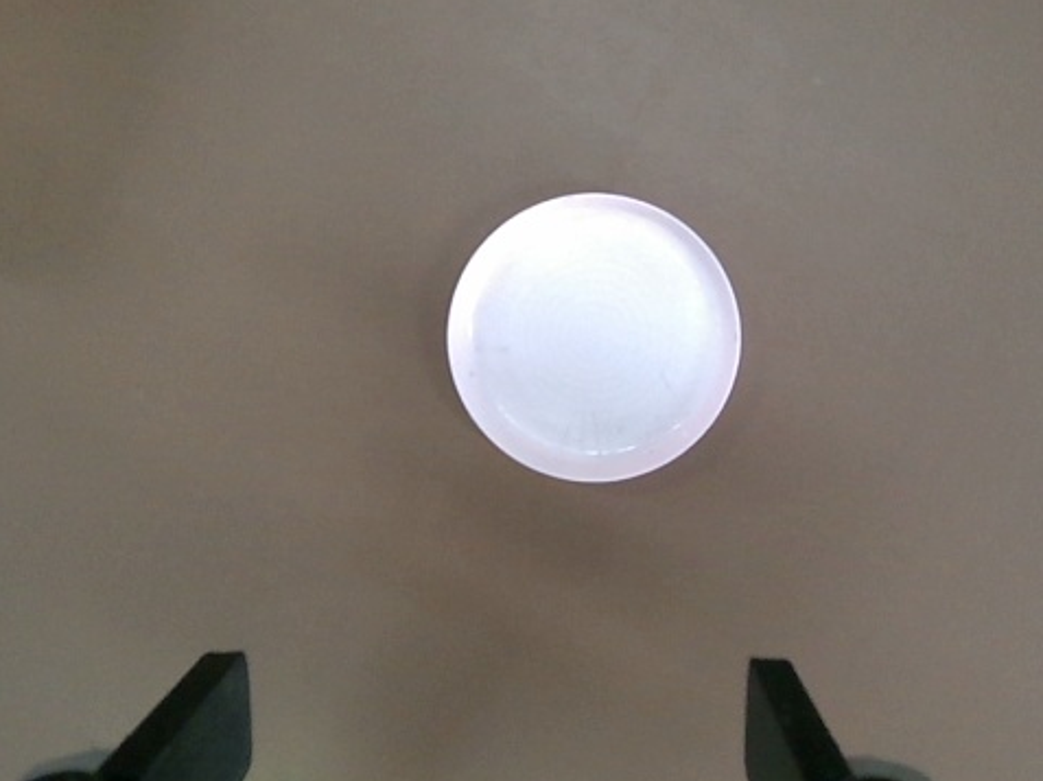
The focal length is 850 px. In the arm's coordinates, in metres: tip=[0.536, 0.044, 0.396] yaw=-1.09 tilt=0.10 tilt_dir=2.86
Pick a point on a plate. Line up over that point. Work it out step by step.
Plate: pixel (593, 333)
Going straight down, the gripper lands at: (582, 348)
Error right in the picture ≈ 0.007 m
Error up in the picture ≈ 0.010 m
Picture right, in the arm's axes = (cos(yaw), sin(yaw)) = (cos(-1.09), sin(-1.09)) = (0.462, -0.887)
Picture up, in the arm's axes = (-sin(yaw), cos(yaw)) = (0.887, 0.462)
Move = error right × picture right + error up × picture up = 0.007 × (0.462, -0.887) + 0.010 × (0.887, 0.462) = (0.012, -0.002) m
Target = tip + move = (0.536, 0.044) + (0.012, -0.002) = (0.548, 0.042) m
Distance to move = √(0.012² + (-0.002)²) = 0.012 m
Lined up before the move (within 0.02 m)? 0.012 < 0.02, so yes
